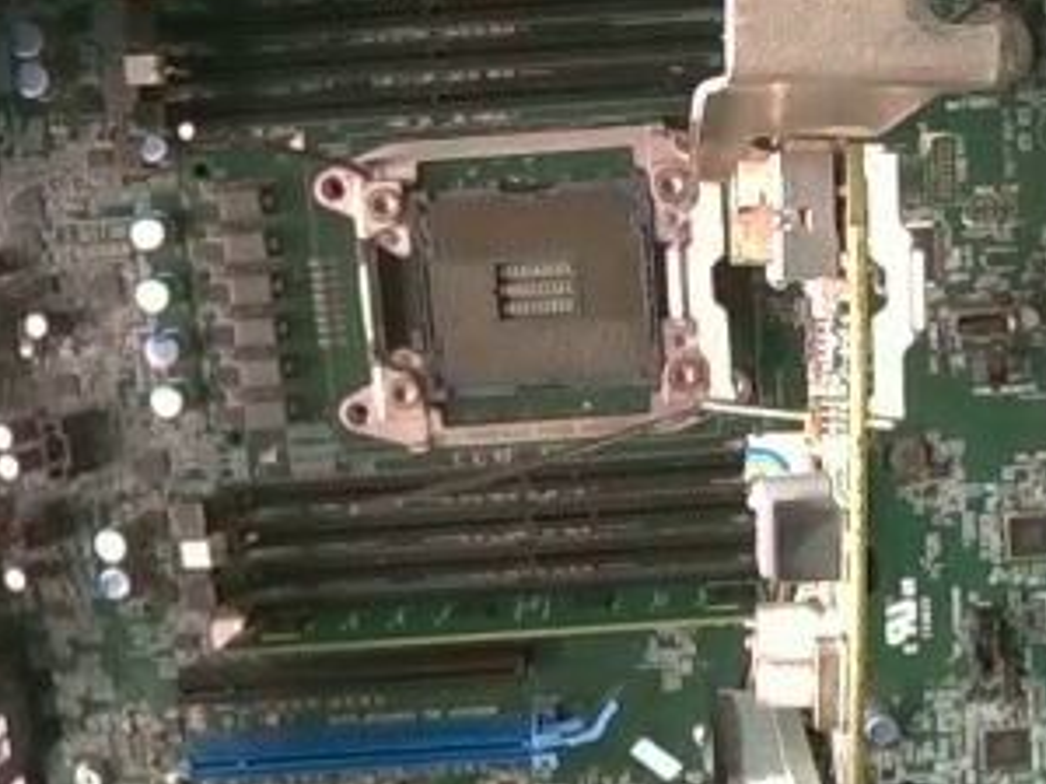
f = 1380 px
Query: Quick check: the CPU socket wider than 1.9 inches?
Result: Yes
